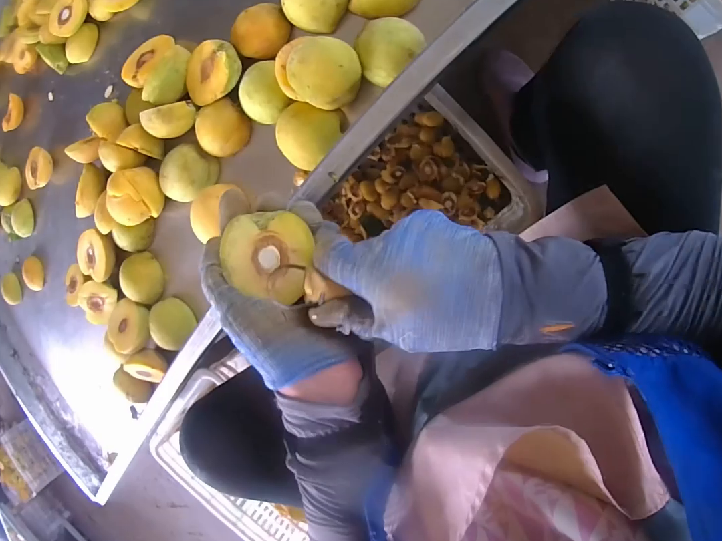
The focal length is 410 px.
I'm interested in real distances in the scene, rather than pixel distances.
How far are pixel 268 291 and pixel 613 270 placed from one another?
0.230 meters

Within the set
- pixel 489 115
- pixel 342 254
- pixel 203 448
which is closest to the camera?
pixel 342 254

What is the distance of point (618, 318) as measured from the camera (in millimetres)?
219

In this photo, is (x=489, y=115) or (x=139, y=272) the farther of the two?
(x=489, y=115)

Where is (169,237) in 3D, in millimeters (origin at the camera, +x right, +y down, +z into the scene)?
(-229, -42, 454)

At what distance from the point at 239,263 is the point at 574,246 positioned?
224 millimetres

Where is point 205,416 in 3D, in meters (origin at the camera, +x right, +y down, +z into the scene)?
(-0.184, 0.167, 0.434)

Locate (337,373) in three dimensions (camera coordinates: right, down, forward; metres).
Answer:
(-0.016, 0.070, 0.272)

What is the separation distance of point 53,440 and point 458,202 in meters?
0.945

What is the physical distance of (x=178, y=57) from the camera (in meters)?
0.343

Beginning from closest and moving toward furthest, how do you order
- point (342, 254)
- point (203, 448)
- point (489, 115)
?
1. point (342, 254)
2. point (203, 448)
3. point (489, 115)

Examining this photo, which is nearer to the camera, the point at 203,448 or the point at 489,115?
the point at 203,448

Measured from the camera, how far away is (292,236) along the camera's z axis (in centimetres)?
27.4

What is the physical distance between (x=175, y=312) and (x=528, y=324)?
0.379m

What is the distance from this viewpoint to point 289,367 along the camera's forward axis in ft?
0.852

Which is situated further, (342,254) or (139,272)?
(139,272)

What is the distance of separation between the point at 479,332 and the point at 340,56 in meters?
0.231

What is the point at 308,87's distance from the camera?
0.302 m

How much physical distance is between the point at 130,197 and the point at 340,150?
0.774 ft

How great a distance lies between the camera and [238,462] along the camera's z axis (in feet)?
1.320

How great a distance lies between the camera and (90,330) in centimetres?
53.9

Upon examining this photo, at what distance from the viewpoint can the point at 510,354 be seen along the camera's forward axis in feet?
1.099

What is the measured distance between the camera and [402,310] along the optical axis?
23.4cm
